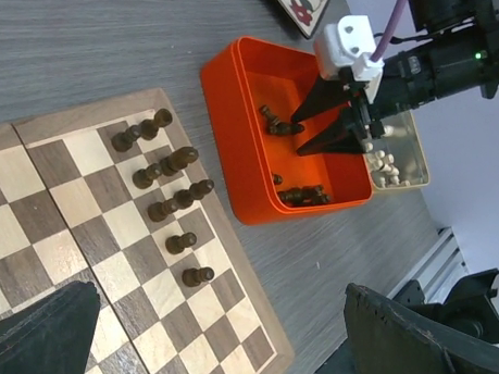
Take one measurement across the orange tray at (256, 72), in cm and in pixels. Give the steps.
Physical size ≈ 19.1 cm
Edges: (264, 41), (306, 215)
Size in the image = √((306 − 264)² + (215 − 41)²) = 179 px
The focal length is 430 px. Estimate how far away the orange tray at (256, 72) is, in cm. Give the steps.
Depth = focal length × physical size / size in the image = 430 × 19.1 / 179 = 45.9 cm
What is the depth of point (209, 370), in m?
0.348
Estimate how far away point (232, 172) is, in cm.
43.2
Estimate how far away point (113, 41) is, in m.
0.389
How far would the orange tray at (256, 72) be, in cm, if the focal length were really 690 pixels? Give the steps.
Depth = focal length × physical size / size in the image = 690 × 19.1 / 179 = 73.6 cm
